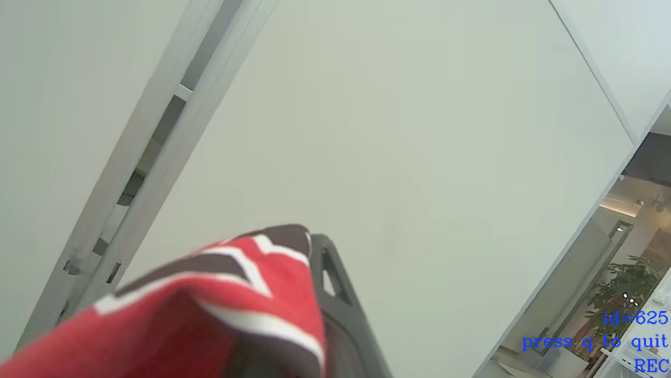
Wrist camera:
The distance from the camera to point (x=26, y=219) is 45 centimeters.
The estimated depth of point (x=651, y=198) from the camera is 387 centimeters.
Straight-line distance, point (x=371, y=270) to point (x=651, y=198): 422 centimeters.
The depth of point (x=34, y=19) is 40 centimeters.
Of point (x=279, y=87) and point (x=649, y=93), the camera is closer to point (x=279, y=87).
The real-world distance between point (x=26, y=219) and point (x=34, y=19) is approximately 24 centimeters.
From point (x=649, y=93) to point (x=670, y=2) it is 20 centimeters.
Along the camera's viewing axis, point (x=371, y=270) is 76 centimeters out.
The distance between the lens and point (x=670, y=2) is 94 centimeters.
